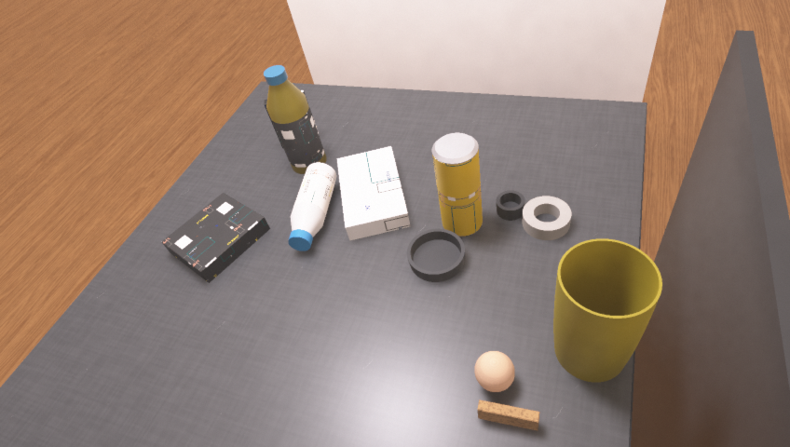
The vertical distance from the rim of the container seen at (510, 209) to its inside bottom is 1.6 centimeters.
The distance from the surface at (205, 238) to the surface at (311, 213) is 15.5 centimeters.
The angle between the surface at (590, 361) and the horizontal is 87°.
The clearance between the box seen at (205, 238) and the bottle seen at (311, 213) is 4.1 centimeters.
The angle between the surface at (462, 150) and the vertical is 90°.
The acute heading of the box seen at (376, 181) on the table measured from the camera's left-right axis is 81°.
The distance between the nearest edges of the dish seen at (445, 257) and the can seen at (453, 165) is 0.5 centimeters.
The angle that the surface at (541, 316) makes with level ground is 0°.
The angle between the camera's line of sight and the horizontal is 47°.
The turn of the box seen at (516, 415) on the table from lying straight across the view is 15°.
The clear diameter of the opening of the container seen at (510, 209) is 2.7 centimeters.
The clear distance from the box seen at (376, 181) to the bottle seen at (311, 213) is 0.5 centimeters.
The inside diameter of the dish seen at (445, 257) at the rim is 6.3 centimeters.
